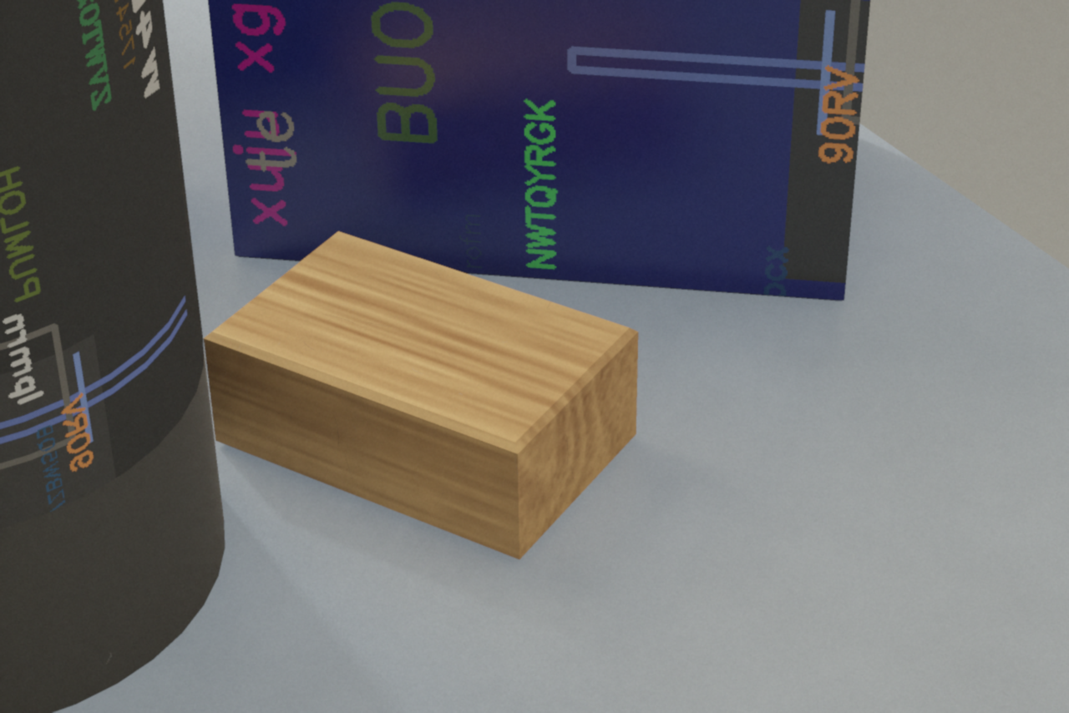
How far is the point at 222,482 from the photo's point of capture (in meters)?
0.406

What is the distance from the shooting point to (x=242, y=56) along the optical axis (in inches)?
17.28

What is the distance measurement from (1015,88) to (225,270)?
6.762ft

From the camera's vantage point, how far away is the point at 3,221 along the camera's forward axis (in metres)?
0.307

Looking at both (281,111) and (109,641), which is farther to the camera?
(281,111)

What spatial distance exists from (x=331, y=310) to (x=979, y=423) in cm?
12.5

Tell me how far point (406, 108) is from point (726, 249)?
7.1cm

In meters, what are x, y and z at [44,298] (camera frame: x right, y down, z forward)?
(-0.071, -0.008, 0.317)

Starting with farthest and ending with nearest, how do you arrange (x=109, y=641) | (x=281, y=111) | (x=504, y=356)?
(x=281, y=111), (x=504, y=356), (x=109, y=641)

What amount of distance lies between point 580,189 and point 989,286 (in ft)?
0.289

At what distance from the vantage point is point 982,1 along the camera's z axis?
259.2 centimetres

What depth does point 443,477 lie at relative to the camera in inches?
15.16

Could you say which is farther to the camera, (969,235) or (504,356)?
(969,235)

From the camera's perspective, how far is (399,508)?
1.298ft

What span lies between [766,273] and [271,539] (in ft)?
0.398

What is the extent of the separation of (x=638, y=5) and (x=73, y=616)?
0.159 metres

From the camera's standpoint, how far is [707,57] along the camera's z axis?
0.424 meters

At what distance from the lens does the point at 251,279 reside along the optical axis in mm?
461

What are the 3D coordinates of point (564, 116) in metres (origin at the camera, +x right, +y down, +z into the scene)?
(0.006, -0.048, 0.436)

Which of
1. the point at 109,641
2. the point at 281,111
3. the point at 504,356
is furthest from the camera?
the point at 281,111

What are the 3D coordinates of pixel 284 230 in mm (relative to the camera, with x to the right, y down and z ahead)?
(-52, -27, 462)

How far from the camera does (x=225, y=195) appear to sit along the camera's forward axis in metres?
0.489

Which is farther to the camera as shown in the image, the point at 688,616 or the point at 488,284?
the point at 488,284
